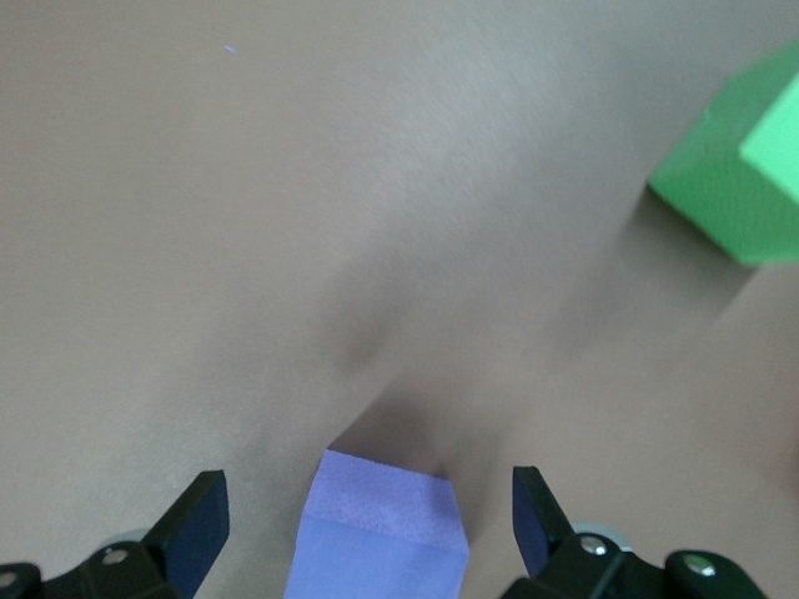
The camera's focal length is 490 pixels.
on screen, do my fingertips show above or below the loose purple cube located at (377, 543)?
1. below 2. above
2.
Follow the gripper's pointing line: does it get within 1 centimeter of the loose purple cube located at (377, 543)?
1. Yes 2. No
2.
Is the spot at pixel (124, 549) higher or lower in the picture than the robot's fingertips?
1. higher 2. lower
2.
